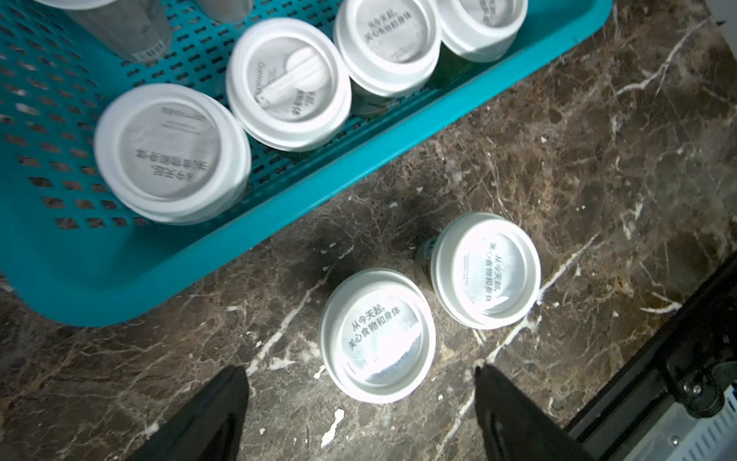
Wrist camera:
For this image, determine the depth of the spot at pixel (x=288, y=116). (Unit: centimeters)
15.3 centimeters
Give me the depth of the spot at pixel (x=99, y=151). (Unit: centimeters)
12.8 centimeters
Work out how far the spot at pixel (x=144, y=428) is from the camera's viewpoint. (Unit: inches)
7.5 inches
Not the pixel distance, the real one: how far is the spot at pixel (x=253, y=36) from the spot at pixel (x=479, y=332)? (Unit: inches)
10.8 inches
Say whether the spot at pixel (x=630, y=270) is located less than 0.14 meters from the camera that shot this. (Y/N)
N
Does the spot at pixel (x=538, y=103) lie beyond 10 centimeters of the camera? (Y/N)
Y
